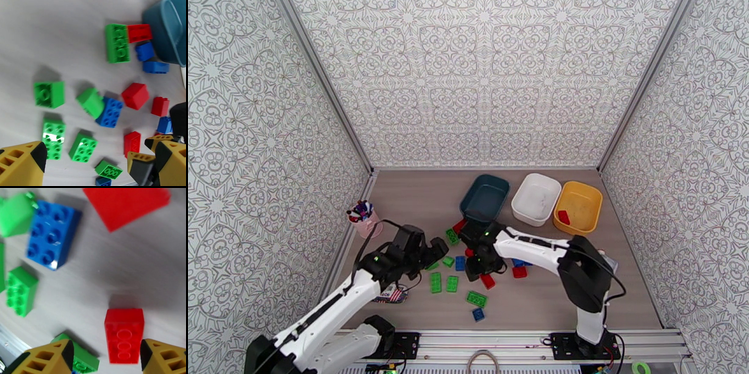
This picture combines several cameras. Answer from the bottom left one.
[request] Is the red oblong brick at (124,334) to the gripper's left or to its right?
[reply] right
